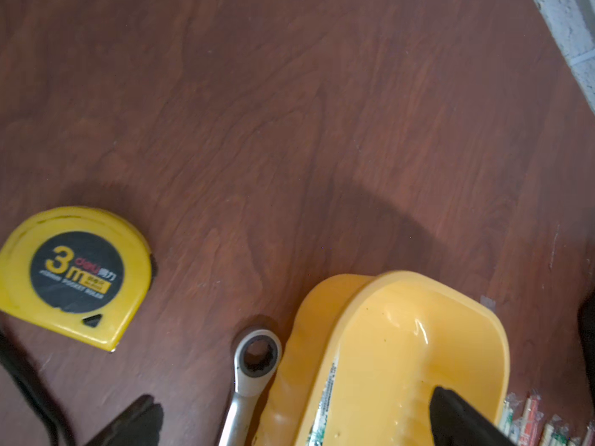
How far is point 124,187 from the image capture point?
15.7cm

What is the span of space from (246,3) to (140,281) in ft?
0.547

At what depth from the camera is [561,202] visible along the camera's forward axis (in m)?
0.353

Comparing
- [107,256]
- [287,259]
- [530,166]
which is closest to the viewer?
[107,256]

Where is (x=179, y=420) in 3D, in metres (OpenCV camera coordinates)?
(-0.071, 0.113, 0.170)

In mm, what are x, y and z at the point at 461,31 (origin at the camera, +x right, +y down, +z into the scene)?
(152, -165, 268)

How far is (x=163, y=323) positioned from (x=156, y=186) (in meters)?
0.074

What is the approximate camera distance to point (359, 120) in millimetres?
221

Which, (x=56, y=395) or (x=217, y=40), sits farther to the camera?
(x=217, y=40)

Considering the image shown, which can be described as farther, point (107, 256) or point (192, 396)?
point (192, 396)

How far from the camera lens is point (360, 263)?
22.4cm

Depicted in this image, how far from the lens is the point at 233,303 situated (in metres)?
0.182

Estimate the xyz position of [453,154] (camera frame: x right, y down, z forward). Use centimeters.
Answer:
(14.6, -5.9, 26.8)

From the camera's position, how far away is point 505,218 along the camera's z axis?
30.4cm

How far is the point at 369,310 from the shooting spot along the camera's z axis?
0.226 m

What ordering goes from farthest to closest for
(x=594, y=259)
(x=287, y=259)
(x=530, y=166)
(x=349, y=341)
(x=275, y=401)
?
(x=594, y=259), (x=530, y=166), (x=349, y=341), (x=287, y=259), (x=275, y=401)

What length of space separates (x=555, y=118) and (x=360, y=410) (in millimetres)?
381

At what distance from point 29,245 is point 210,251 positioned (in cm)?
8.1

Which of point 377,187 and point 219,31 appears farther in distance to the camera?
point 377,187

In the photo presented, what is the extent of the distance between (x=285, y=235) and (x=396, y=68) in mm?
159

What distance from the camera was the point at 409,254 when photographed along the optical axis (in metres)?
0.246

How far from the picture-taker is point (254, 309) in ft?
0.618

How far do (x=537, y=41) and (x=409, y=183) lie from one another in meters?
0.242
